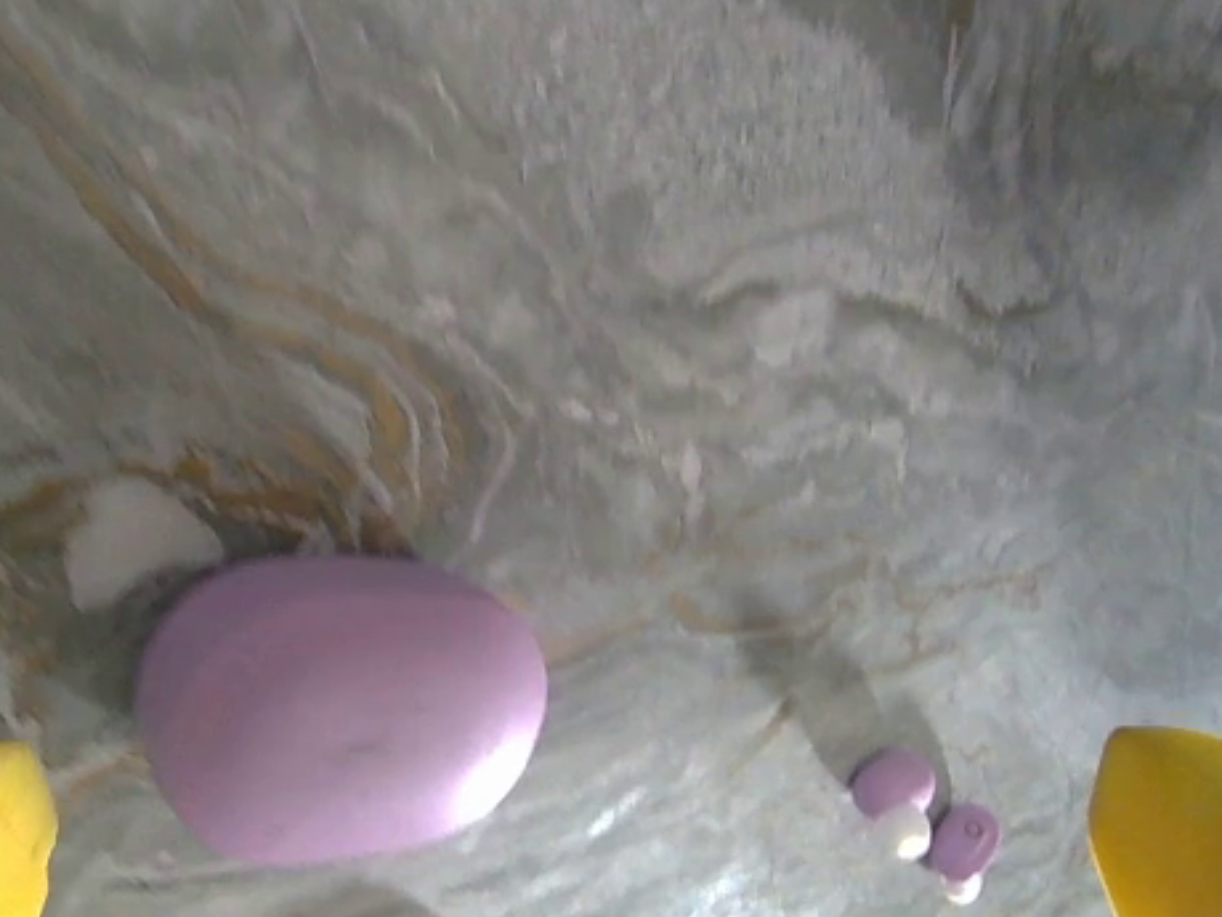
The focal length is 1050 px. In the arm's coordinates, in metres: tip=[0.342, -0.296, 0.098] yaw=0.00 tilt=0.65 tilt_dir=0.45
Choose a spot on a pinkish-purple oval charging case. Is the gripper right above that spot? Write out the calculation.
Pinkish-purple oval charging case: pixel (333, 705)
Spot straight below the gripper: (313, 593)
Offset right in the image ≈ 0.000 m
Offset up in the image ≈ -0.014 m
Image right, in the arm's axes = (cos(yaw), sin(yaw)) = (cos(0.00), sin(0.00)) = (1.000, 0.000)
Image up, in the arm's axes = (-sin(yaw), cos(yaw)) = (0.000, 1.000)
Move = offset right × image right + offset up × image up = 0.000 × (1.000, 0.000) + (-0.014) × (0.000, 1.000) = (0.000, -0.014) m
Goal = tip + move = (0.342, -0.296) + (0.000, -0.014) = (0.342, -0.310) m
Distance to move = √(0.000² + (-0.014)²) = 0.014 m
Lined up (within 0.02 m)? 0.014 < 0.02, so yes
